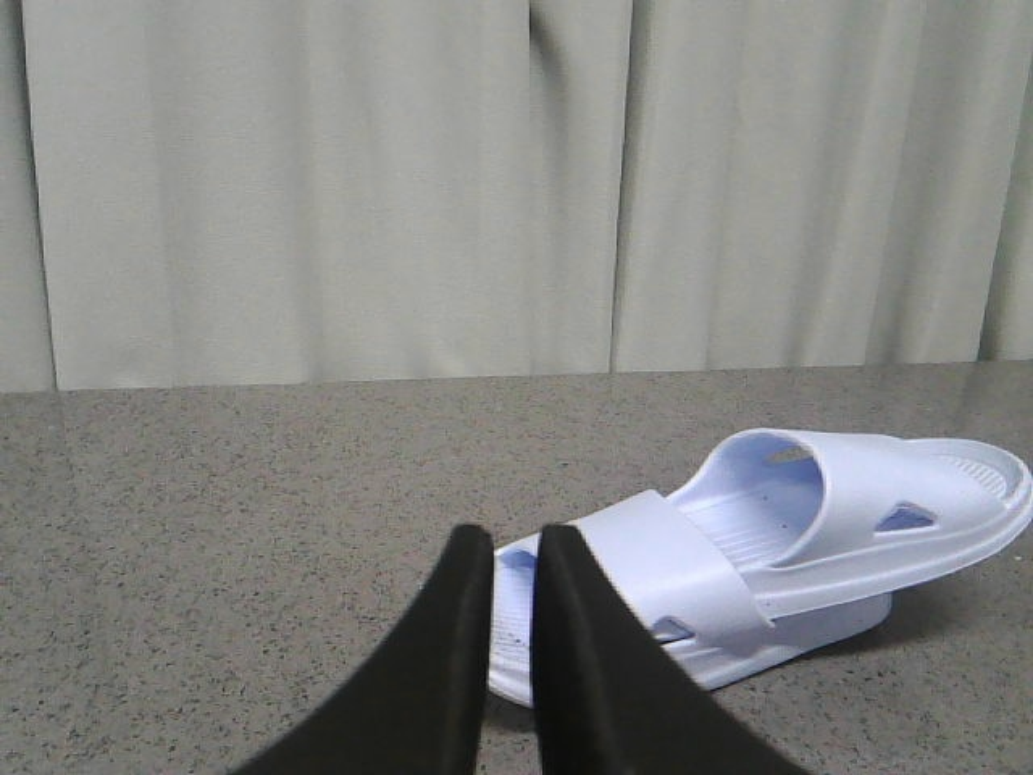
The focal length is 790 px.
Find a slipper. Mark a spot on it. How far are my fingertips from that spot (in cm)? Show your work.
Where the fingertips would meet: at (514, 582), depth ≈ 11.6 cm
Slipper: at (769, 561), depth ≈ 33.8 cm
Ahead = object depth - fingertip depth = 33.8 - 11.6 = 22.2 cm
Right of the fingertips ≈ 10.7 cm
Down from the fingertips ≈ 5.4 cm
Total distance = sqrt(ahead^2 + right^2 + down^2) = sqrt(22.2^2 + 10.7^2 + 5.4^2) = 25.2 cm
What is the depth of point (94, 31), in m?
0.521
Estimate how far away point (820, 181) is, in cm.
70.3
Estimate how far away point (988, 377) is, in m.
0.768
